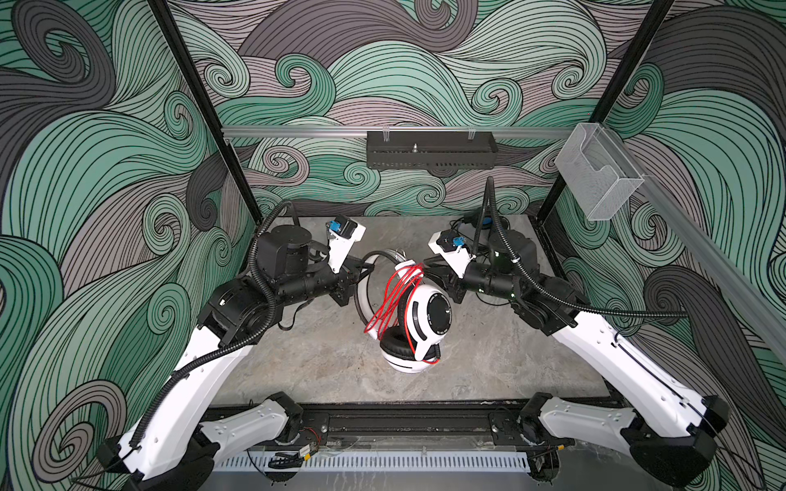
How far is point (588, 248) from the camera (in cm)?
101.7
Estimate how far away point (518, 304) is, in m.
0.485
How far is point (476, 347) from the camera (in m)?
0.895
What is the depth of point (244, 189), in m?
1.139
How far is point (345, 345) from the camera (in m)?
0.896
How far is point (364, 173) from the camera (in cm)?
114.1
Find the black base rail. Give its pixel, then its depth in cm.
(326, 425), 75.0 cm
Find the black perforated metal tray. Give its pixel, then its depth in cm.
(461, 150), 99.1 cm
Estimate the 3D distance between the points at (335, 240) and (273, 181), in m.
0.814
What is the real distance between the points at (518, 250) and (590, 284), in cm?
73.5
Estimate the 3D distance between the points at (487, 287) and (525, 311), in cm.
8.9
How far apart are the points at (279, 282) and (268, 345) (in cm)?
58.3
